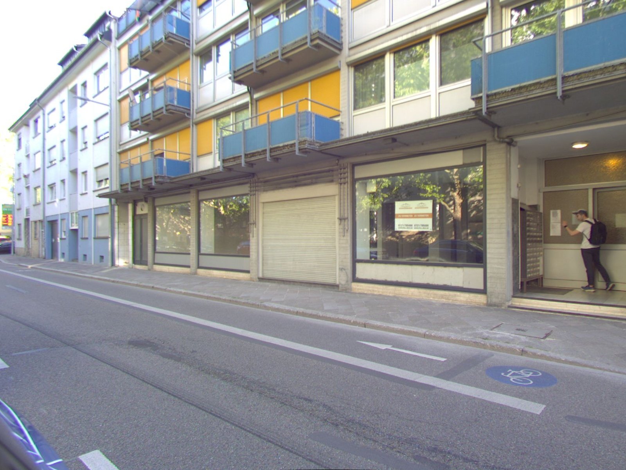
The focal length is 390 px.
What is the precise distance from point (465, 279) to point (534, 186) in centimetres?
314

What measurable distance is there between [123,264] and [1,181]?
7812 cm

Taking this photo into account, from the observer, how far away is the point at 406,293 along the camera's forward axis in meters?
9.23

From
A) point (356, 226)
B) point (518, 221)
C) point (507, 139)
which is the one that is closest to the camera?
point (507, 139)

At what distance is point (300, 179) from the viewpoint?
38.4 feet

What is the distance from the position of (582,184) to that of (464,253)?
7.52 meters

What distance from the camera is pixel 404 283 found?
30.6 ft

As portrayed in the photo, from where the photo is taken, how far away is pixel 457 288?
836 centimetres

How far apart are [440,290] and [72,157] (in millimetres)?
27878

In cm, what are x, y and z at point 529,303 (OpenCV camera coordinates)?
(429, 131, 751)

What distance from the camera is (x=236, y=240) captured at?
72.6 ft

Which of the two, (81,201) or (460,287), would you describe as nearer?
(460,287)

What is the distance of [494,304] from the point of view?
765 cm

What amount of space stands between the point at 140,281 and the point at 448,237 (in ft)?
38.9

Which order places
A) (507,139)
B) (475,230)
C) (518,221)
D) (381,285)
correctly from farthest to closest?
(475,230)
(381,285)
(518,221)
(507,139)

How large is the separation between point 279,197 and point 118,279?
27.4 ft

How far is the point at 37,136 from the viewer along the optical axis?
34.1 metres

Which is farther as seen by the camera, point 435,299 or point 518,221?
point 435,299

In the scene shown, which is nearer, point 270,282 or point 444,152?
point 444,152

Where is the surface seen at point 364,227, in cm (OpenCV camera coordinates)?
(144, -19, 1071)

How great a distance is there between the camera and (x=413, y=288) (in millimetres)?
9113

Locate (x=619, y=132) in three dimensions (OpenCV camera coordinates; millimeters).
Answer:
(5779, -1880, 7076)

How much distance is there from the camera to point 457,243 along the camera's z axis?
62.7ft
